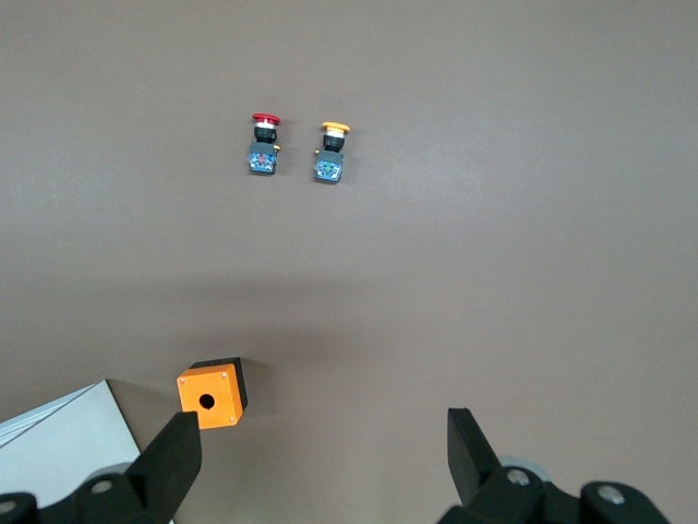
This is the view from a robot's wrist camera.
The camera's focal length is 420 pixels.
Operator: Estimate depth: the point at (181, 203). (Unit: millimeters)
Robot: 609 mm
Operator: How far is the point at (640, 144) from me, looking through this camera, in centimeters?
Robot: 58.6 cm
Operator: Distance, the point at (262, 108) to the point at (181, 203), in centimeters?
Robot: 17.9 cm
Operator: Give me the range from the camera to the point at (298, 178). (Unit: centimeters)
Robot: 60.2 cm
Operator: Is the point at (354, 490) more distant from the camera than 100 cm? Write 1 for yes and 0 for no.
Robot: 0
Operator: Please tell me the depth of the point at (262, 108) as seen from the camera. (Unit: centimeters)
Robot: 59.2 cm
